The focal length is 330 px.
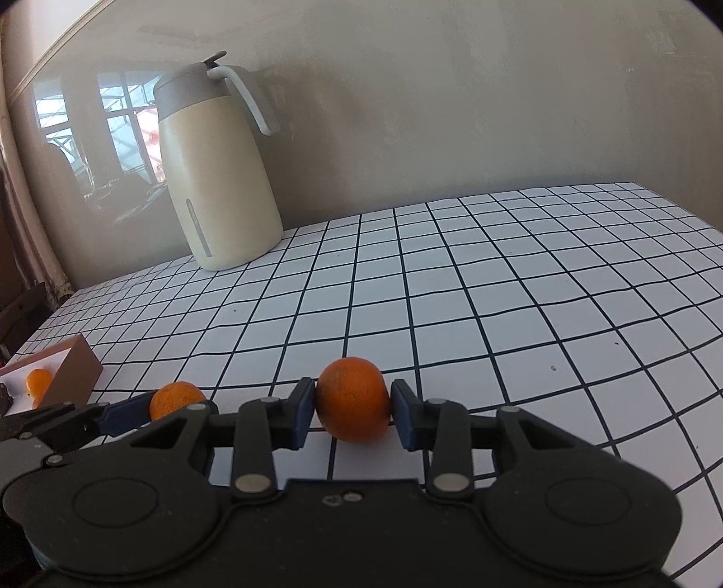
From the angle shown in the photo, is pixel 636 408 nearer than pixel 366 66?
Yes

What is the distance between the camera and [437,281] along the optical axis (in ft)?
0.910

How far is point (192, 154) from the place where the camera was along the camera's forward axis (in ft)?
1.103

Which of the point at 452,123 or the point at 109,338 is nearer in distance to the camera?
the point at 109,338

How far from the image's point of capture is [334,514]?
4.9 cm

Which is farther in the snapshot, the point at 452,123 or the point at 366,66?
the point at 452,123

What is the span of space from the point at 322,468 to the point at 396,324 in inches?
4.69

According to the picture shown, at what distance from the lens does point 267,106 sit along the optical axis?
1.088ft

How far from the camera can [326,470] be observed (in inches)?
6.06

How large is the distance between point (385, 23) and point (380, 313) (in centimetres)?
40.6

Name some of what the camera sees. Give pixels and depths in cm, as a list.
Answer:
- box [75,372]: 23.1 cm

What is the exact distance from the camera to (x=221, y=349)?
0.869 ft

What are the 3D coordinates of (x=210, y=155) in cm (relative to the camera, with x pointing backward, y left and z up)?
(-34.2, 16.8, 17.8)

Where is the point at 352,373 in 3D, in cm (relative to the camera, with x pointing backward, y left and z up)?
(-13.3, 0.1, -2.6)

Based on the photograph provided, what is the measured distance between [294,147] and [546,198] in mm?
364

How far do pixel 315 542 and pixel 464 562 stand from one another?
23 millimetres

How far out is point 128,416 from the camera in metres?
0.160

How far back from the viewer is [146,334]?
323mm
